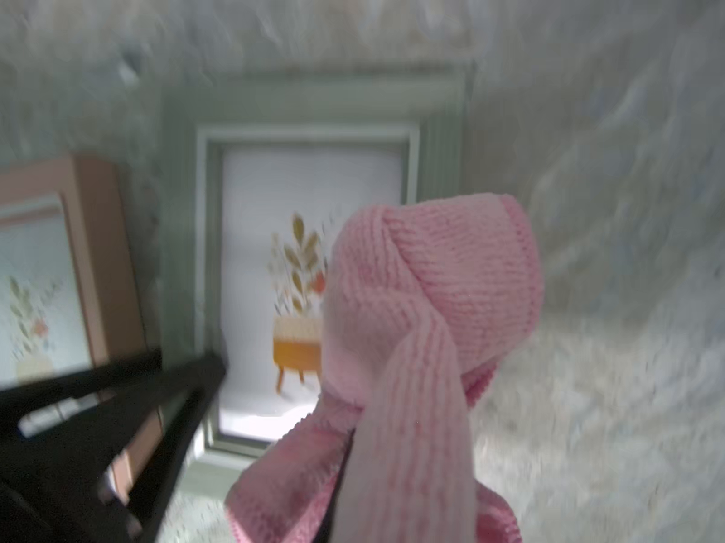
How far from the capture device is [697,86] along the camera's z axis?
119 millimetres

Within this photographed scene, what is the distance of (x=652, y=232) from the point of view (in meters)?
0.127

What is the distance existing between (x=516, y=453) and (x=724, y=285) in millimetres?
115

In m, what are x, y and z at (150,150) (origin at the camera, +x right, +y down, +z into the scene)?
(-0.111, -0.059, 0.166)

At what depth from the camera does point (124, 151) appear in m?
0.169

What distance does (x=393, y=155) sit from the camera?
14.0 centimetres

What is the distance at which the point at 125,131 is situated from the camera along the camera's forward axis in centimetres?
16.8

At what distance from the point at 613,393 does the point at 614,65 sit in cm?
13.6

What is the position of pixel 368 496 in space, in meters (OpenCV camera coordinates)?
(0.001, 0.034, 0.050)

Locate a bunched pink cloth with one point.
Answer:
[436, 292]

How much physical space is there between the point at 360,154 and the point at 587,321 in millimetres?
127

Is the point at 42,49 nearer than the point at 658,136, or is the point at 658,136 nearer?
the point at 658,136

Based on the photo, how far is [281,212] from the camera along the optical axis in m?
0.150

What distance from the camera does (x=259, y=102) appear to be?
5.89 inches

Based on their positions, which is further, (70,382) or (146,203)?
(146,203)

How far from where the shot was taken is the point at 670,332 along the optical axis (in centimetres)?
13.0

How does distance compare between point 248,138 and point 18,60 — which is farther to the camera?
point 18,60

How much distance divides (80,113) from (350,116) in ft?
0.496
